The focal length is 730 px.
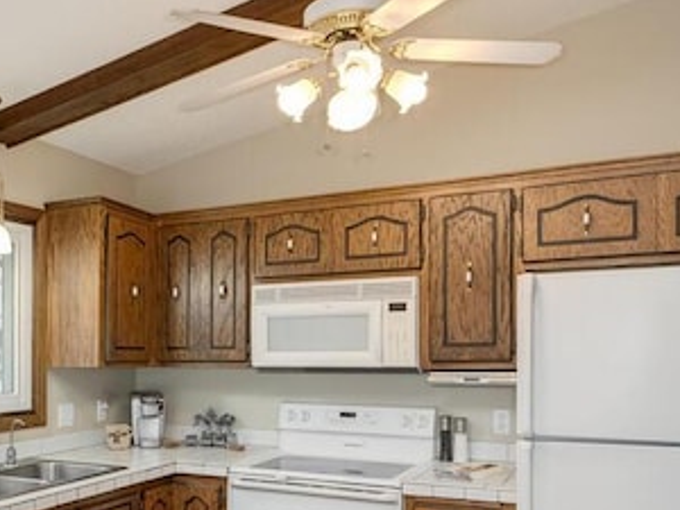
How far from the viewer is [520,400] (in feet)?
8.53

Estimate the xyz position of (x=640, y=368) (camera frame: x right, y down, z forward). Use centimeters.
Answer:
(94, 38, 249)

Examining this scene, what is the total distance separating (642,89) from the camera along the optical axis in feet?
10.9

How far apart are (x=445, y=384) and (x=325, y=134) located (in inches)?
54.2

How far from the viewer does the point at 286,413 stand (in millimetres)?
3610

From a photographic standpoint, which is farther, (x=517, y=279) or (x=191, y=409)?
(x=191, y=409)

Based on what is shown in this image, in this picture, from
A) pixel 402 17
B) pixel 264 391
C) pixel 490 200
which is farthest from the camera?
pixel 264 391

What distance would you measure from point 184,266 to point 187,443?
3.09 ft

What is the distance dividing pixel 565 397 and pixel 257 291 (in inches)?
58.1

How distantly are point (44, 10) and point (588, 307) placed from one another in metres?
2.08

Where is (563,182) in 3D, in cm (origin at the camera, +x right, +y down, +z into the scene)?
(82, -25, 302)

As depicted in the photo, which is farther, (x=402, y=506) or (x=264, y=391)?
(x=264, y=391)

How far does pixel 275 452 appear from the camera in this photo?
3.54 meters

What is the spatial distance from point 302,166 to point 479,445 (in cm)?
161

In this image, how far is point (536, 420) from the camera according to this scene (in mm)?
2570

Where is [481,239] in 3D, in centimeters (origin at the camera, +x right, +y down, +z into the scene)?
(55, -5, 312)

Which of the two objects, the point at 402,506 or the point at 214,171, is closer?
the point at 402,506

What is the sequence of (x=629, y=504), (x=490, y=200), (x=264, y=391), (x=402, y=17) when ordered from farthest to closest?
(x=264, y=391) > (x=490, y=200) > (x=629, y=504) > (x=402, y=17)

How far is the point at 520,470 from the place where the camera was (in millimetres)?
2553

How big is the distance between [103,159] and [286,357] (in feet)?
4.87

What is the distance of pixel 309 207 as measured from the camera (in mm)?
3441

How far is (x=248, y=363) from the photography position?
3442mm

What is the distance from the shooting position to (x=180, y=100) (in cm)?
337
